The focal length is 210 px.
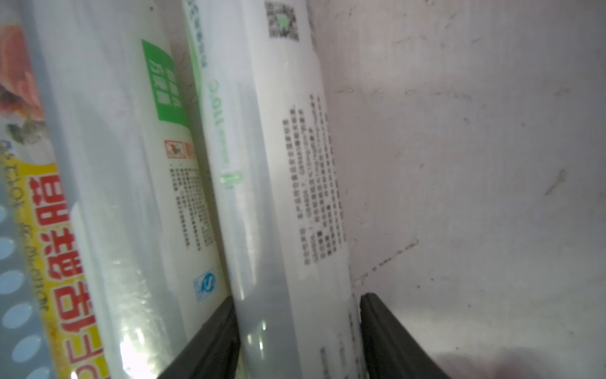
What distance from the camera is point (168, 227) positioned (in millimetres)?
80

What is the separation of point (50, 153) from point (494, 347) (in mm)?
215

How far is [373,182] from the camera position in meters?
0.104

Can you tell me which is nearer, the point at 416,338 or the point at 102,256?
the point at 102,256

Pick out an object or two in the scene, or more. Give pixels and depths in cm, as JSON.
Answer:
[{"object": "outer white roll", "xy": [288, 164], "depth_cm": 6.8}]

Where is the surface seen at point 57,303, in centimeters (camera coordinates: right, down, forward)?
(-10.0, 4.6, 8.8)

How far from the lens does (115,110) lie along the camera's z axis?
0.246 ft

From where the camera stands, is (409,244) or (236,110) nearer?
(236,110)

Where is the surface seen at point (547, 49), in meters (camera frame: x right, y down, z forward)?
(0.106, -0.054, 0.090)

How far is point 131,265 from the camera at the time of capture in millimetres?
75

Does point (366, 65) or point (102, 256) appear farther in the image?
point (366, 65)

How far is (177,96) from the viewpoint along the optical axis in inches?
3.66

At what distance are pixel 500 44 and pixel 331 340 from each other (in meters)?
0.133

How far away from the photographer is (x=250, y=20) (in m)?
0.066

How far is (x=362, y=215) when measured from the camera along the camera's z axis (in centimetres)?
10.6

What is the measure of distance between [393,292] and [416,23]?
0.119 metres

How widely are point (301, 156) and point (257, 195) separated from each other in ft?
0.060

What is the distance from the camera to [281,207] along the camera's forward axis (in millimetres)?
67
